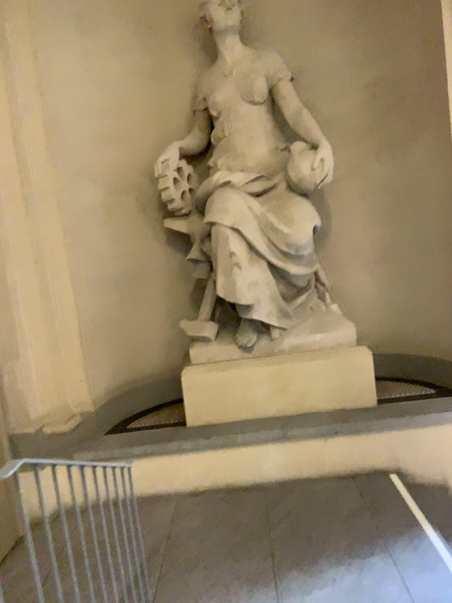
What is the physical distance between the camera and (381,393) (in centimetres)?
443

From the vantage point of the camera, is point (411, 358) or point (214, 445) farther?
point (411, 358)

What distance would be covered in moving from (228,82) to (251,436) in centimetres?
298

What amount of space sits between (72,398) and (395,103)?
3.70m

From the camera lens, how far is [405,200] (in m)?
4.47

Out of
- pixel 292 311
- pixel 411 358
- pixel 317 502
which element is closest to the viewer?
pixel 317 502

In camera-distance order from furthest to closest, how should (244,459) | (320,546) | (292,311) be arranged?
(292,311) → (244,459) → (320,546)

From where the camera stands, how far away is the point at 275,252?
3.95 metres

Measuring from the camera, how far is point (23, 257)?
12.9ft

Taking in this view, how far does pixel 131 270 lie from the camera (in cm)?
482

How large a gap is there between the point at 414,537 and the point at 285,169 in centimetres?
285

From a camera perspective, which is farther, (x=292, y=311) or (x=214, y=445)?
(x=292, y=311)

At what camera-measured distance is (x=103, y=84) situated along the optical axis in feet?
15.0

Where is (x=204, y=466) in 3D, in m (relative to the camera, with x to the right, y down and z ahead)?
(-0.17, 1.32, 3.99)

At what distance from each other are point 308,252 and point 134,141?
2.11m

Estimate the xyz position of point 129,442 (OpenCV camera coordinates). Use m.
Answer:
(-0.77, 1.13, 3.99)

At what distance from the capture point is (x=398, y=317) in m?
4.76

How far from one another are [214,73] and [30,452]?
3507mm

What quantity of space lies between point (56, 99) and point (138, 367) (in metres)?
2.48

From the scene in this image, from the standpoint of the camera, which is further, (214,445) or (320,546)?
(214,445)

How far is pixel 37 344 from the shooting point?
3975 mm

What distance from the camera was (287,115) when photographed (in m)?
4.18

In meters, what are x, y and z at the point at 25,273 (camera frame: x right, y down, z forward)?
(-1.57, -0.21, 3.94)
